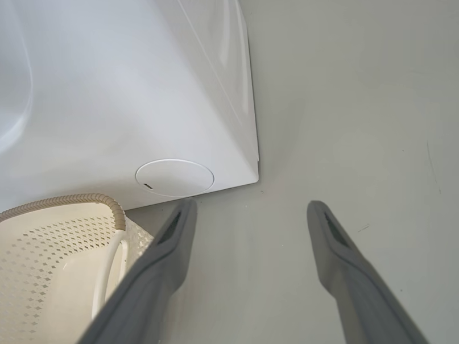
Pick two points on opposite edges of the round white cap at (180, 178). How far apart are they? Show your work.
Physical size ≈ 10.8 cm
Edge pixels: (136, 178), (214, 178)
Size in pixels = 214 − 136 = 78 px
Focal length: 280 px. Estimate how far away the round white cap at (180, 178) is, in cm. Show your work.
Distance = focal length × physical size ÷ size in pixels = 280 × 10.8 ÷ 78 = 38.8 cm
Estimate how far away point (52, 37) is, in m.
0.201
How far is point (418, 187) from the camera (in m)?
0.348
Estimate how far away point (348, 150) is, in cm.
40.2
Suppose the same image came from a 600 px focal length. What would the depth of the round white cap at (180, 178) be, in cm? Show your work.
Distance = focal length × physical size ÷ size in pixels = 600 × 10.8 ÷ 78 = 83.1 cm
